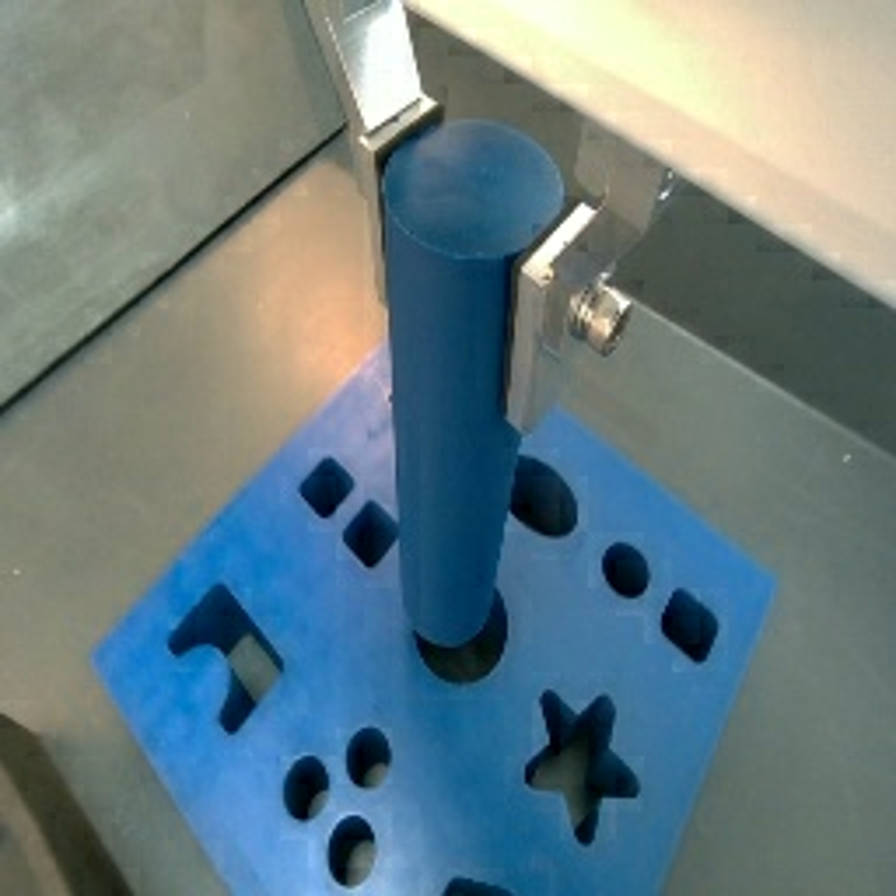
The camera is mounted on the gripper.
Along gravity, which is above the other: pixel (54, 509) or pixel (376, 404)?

pixel (376, 404)

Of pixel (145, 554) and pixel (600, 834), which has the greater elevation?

pixel (600, 834)

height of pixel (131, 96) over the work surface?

6.8cm

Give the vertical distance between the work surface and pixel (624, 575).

3.3cm

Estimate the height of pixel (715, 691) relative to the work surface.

5.0cm

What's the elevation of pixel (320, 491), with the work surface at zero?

3.3cm

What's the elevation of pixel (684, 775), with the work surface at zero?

5.0cm

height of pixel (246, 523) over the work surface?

4.7cm

